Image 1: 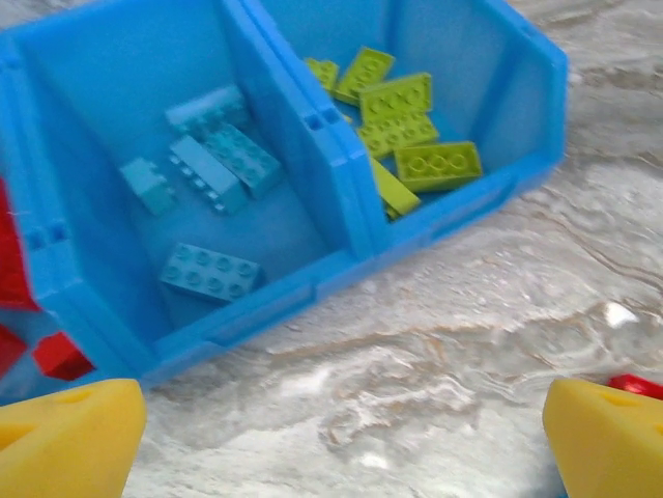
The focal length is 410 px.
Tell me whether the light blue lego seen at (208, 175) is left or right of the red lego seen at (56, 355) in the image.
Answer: Right.
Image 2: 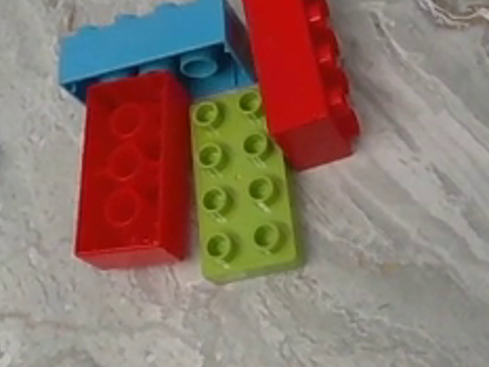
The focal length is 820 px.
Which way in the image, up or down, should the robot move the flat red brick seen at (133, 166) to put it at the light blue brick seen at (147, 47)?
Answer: Up.
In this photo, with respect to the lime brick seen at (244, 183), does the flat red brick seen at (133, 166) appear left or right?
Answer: Left.
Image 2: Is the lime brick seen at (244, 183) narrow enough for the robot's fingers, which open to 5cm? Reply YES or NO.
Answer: YES.
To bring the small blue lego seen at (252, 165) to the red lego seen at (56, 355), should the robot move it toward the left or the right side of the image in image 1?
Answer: Left.
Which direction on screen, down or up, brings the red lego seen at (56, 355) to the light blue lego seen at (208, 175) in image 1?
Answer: Up.
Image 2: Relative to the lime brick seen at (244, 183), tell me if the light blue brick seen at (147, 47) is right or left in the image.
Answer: Left.
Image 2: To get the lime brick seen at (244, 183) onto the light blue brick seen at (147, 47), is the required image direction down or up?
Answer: Up.
